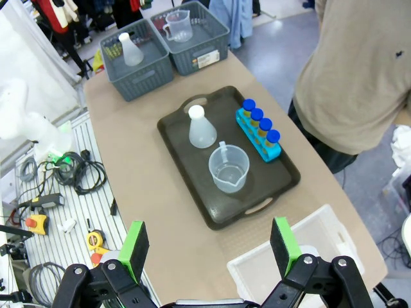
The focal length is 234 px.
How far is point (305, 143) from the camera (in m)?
0.664
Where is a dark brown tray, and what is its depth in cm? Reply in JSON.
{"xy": [186, 151], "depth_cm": 69.8}
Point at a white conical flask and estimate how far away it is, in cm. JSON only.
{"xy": [201, 129], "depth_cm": 62.3}
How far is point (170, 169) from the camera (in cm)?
68.6
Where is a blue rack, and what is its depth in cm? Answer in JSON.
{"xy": [259, 137], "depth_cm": 62.3}
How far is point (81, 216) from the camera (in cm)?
80.4
